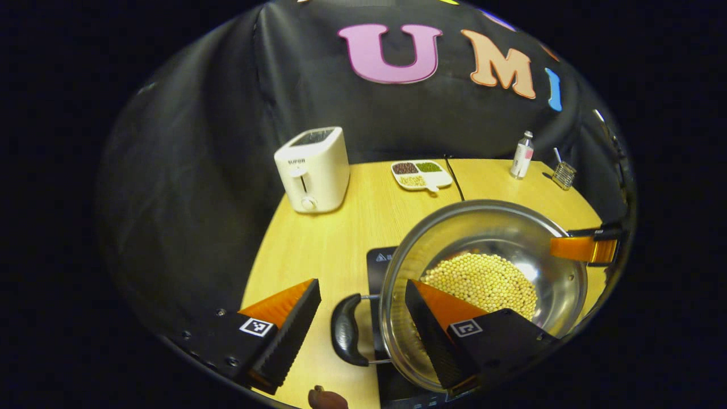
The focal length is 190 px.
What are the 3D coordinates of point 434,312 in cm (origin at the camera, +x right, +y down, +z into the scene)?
(4.3, 7.2, 8.7)

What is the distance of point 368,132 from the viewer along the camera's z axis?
0.586 metres

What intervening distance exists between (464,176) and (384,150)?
0.303 m

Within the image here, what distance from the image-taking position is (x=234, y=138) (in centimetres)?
37.0

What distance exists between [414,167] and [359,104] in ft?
0.984

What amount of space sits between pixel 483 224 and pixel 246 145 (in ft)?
1.915

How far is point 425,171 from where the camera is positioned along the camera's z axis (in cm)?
49.3

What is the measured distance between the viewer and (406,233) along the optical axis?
33.9 centimetres

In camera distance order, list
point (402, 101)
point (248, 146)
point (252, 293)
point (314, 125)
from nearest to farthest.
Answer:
point (252, 293) < point (248, 146) < point (402, 101) < point (314, 125)

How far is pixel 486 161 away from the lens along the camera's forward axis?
0.561m

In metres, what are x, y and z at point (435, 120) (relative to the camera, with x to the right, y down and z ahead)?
(0.250, -0.341, 0.520)

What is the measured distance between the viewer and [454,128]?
0.526 m

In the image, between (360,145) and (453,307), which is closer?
(453,307)

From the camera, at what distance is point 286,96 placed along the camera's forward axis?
446 millimetres

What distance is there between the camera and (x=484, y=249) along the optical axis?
20.3cm

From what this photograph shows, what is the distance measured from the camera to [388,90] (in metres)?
0.461

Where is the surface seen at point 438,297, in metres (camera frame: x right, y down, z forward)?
(0.054, 0.072, 0.107)

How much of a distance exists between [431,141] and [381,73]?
0.321m

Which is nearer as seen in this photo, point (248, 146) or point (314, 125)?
point (248, 146)

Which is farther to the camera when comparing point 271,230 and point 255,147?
point 255,147

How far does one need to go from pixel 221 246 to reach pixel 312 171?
28.2 cm

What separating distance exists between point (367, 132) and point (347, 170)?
206 millimetres

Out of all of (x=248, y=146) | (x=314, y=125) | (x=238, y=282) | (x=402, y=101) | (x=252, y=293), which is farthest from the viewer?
(x=314, y=125)
